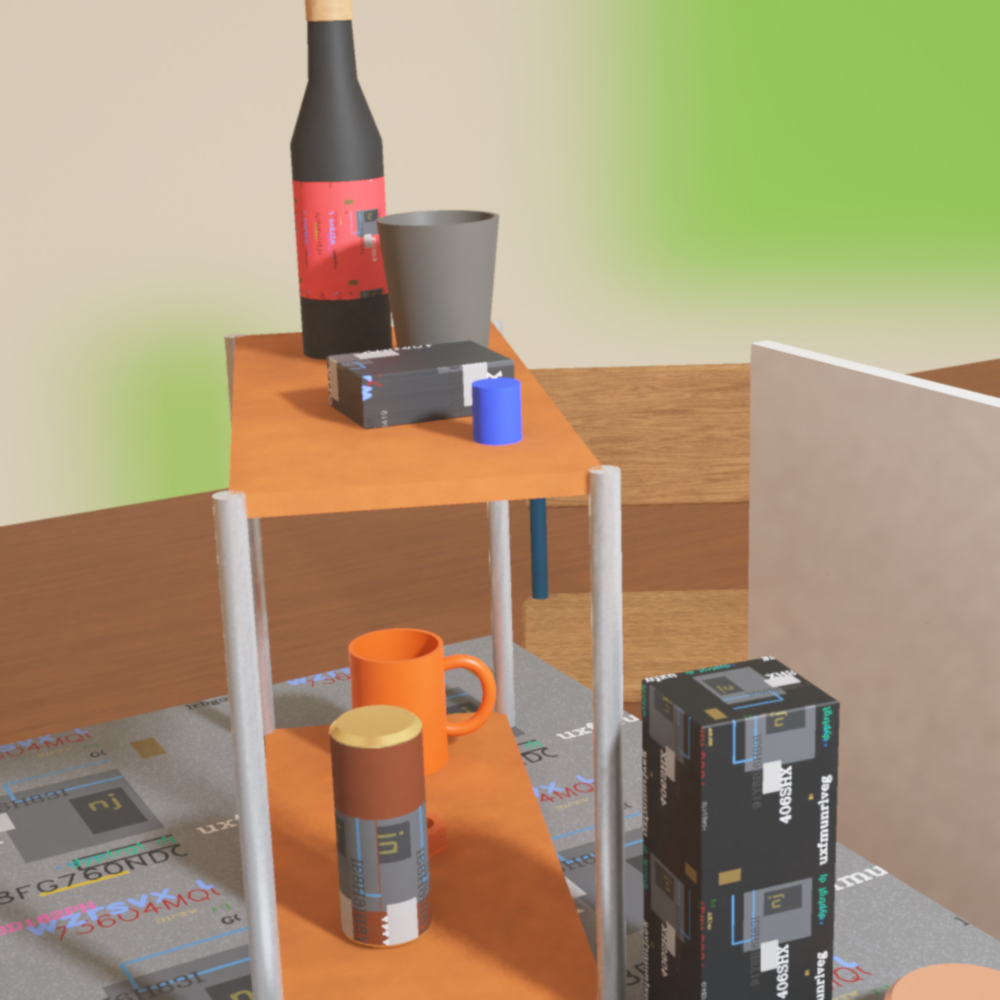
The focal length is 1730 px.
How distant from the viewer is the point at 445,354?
0.99 m

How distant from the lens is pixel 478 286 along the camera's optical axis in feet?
3.40

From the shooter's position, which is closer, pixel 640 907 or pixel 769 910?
pixel 769 910

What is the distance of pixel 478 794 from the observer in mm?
1195

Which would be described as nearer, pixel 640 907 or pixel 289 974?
pixel 289 974

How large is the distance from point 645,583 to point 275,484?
3.56 meters

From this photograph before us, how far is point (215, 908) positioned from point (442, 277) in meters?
0.42

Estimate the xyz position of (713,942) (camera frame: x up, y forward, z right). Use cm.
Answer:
(-21.9, 85.6, 10.6)

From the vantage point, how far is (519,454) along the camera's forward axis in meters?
0.89

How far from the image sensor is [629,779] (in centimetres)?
123.8

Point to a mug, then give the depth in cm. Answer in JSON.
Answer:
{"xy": [416, 684], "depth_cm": 120.5}

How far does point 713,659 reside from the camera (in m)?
2.63

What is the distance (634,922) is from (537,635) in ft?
5.58

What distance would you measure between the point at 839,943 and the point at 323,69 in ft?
2.04

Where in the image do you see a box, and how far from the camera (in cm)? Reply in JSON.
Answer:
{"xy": [411, 382], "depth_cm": 95.0}

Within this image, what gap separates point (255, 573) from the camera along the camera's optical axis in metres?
1.27

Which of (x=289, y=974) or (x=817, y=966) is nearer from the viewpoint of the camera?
(x=817, y=966)

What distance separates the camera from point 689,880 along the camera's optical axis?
33.76 inches

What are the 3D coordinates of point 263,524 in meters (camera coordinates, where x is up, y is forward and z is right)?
(-0.070, 4.961, -0.679)
